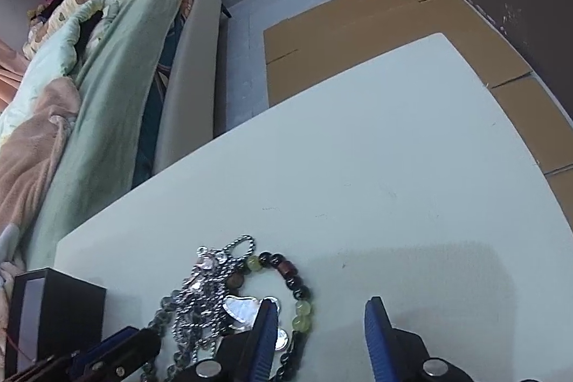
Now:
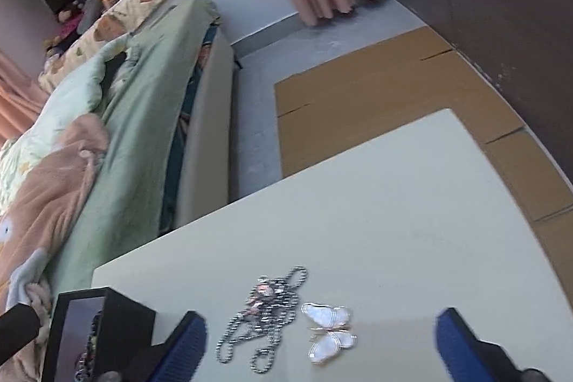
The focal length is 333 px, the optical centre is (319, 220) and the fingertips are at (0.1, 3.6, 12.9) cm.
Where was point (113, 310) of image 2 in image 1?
[54, 293]
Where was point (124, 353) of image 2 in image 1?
[69, 340]
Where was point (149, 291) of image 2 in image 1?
[102, 265]
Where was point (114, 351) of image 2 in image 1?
[57, 339]
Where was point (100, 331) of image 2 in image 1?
[41, 317]
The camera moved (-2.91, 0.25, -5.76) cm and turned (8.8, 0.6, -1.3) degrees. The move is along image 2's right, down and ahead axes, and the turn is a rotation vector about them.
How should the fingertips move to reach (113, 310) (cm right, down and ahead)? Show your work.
In image 1: (54, 293)
Lens distortion: too large to triangulate
Depth ≈ 22.8 cm
Right of the camera ≈ -16.9 cm
Down from the camera ≈ 7.4 cm
From the fingertips = (right, down, depth) - fingertips = (-16.9, 7.4, 22.8) - (0.1, 3.6, 12.9) = (-17.0, 3.8, 9.9) cm
Would the fingertips close on that exact spot? no
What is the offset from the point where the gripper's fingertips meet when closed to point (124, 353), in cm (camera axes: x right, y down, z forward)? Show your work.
In image 1: (69, 340)
Lens distortion: too large to triangulate
Depth ≈ 22.6 cm
Right of the camera ≈ -16.2 cm
Down from the camera ≈ 11.0 cm
From the fingertips = (right, down, depth) - fingertips = (-16.2, 11.0, 22.6) - (0.1, 3.6, 12.9) = (-16.3, 7.4, 9.7) cm
Would the fingertips close on that exact spot? no
